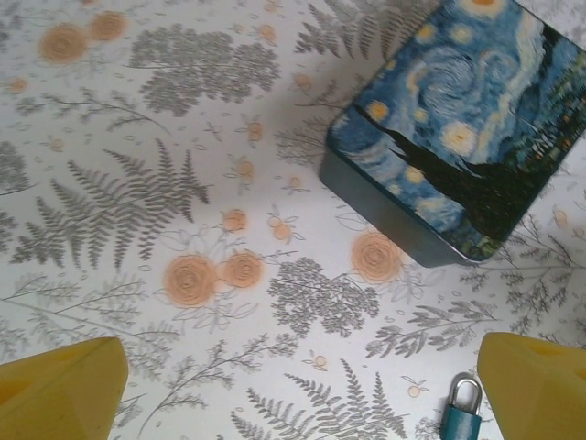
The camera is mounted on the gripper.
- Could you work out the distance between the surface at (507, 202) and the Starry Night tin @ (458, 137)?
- Somewhere around 5 centimetres.
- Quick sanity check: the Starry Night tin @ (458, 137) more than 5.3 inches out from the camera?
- Yes
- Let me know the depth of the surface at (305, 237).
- Depth: 29 centimetres.
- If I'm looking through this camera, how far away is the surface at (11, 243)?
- Somewhere near 28 centimetres.
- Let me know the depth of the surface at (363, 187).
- Around 23 centimetres.
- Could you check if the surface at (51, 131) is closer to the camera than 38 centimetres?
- Yes
